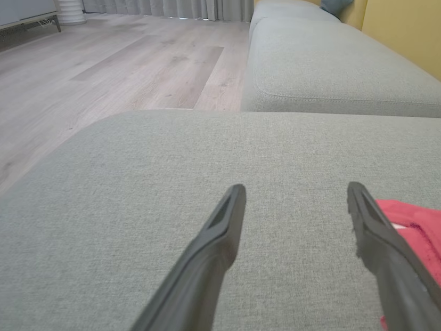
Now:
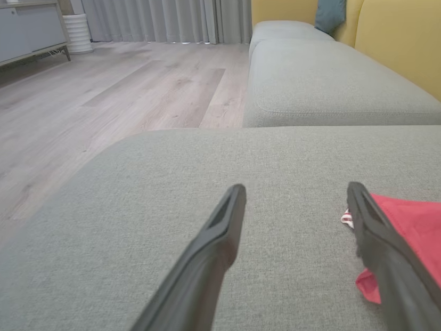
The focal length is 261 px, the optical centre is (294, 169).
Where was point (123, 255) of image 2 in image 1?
[86, 268]
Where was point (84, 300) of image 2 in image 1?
[32, 330]
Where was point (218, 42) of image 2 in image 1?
[217, 19]
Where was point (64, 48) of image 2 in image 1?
[54, 18]
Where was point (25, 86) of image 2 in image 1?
[11, 57]
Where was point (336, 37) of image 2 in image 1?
[343, 18]
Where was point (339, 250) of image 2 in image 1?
[356, 272]
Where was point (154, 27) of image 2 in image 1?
[151, 0]
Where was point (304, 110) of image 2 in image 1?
[309, 95]
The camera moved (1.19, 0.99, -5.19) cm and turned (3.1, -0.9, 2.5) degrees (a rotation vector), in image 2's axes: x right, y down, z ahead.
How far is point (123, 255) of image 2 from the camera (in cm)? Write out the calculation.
In image 1: (86, 268)
Lens distortion: too large to triangulate
Depth by eye ≈ 23.0 cm
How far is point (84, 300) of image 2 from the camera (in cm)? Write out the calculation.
In image 1: (32, 330)
Lens distortion: too large to triangulate
Depth by eye ≈ 19.7 cm
